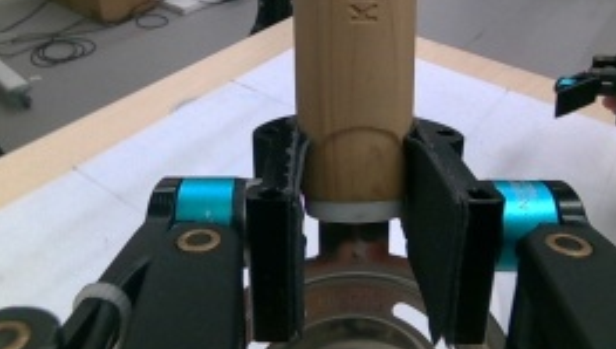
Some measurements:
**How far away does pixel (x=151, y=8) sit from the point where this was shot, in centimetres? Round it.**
Approx. 225 cm.

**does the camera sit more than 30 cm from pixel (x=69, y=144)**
Yes.

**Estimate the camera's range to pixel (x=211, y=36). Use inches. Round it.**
Approx. 81 in.

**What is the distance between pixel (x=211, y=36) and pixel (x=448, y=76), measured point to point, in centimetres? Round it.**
Approx. 162 cm.

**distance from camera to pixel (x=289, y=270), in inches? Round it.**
Approx. 3 in.

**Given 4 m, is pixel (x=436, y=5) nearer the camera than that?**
Yes.

